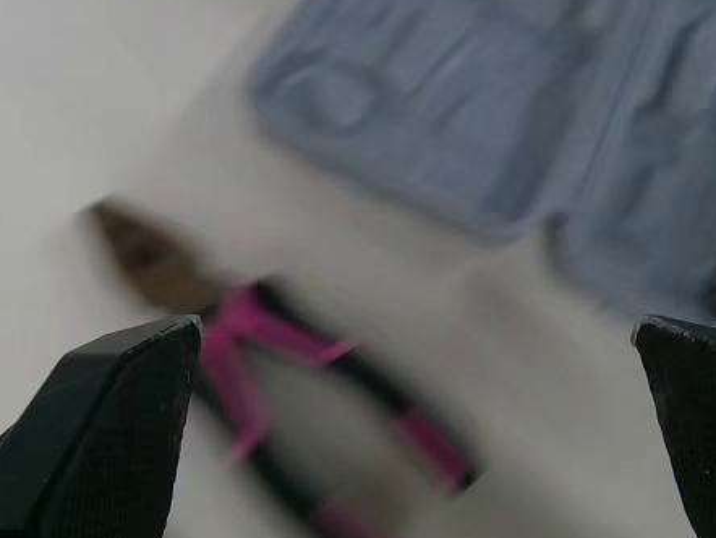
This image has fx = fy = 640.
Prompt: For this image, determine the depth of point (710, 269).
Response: 23.8 cm

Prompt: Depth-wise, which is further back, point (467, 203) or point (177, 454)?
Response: Point (467, 203)

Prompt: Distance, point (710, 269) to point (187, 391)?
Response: 21.5 cm

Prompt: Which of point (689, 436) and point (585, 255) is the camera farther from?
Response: Point (585, 255)

